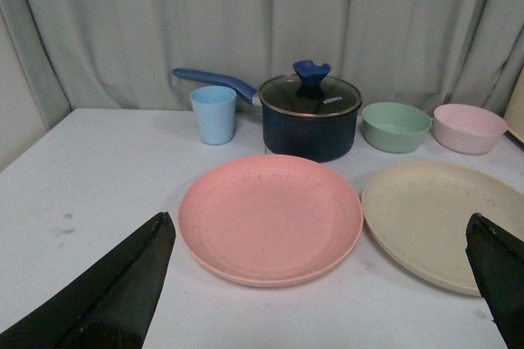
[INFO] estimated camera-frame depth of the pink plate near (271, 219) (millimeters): 464
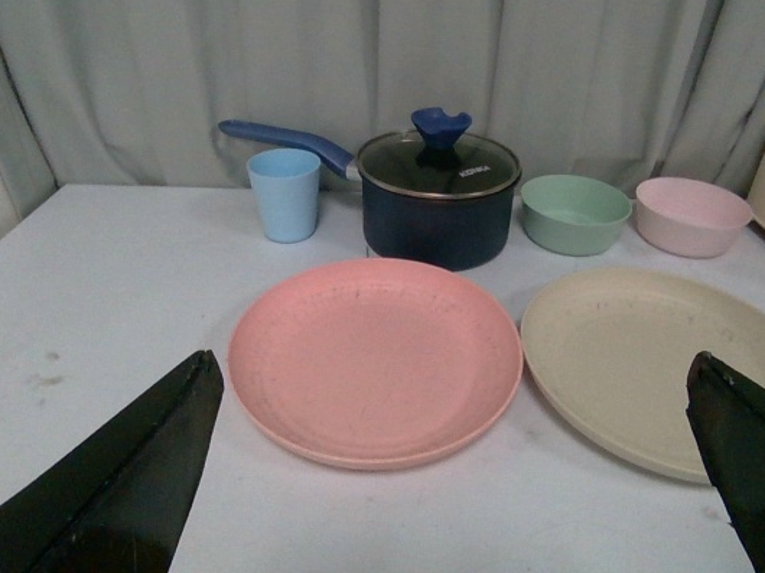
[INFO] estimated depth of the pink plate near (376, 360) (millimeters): 464
